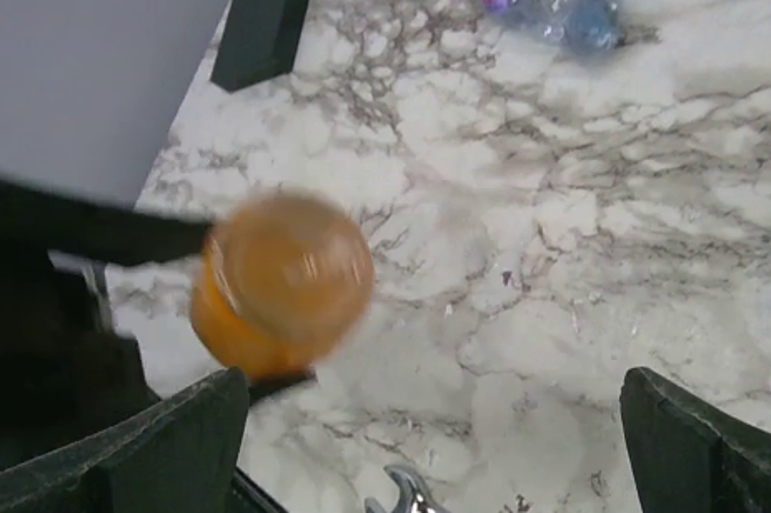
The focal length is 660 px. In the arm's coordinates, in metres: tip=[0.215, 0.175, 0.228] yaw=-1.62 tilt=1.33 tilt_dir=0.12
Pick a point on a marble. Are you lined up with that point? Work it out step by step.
Marble: pixel (735, 205)
Going straight down, the gripper lands at: (695, 483)
Offset right in the image ≈ 0.043 m
Offset up in the image ≈ 0.136 m
Image right, in the arm's axes = (cos(yaw), sin(yaw)) = (cos(-1.62), sin(-1.62)) = (-0.049, -0.999)
Image up, in the arm's axes = (-sin(yaw), cos(yaw)) = (0.999, -0.049)
Move = offset right × image right + offset up × image up = 0.043 × (-0.049, -0.999) + 0.136 × (0.999, -0.049) = (0.134, -0.050) m
Goal = tip + move = (0.215, 0.175) + (0.134, -0.050) = (0.349, 0.125) m
Distance to move = √(0.134² + (-0.050)²) = 0.143 m
Lined up (within 0.02 m)? 0.143 ≥ 0.02, so no
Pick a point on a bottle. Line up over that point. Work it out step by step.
Bottle: pixel (282, 285)
Going straight down, the gripper lands at: (695, 483)
Offset right in the image ≈ -0.090 m
Offset up in the image ≈ 0.060 m
Image right, in the arm's axes = (cos(yaw), sin(yaw)) = (cos(-1.62), sin(-1.62)) = (-0.049, -0.999)
Image up, in the arm's axes = (-sin(yaw), cos(yaw)) = (0.999, -0.049)
Move = offset right × image right + offset up × image up = -0.090 × (-0.049, -0.999) + 0.060 × (0.999, -0.049) = (0.064, 0.087) m
Goal = tip + move = (0.215, 0.175) + (0.064, 0.087) = (0.279, 0.262) m
Distance to move = √(0.064² + 0.087²) = 0.108 m
Lined up already (within 0.02 m)? 0.108 ≥ 0.02, so no
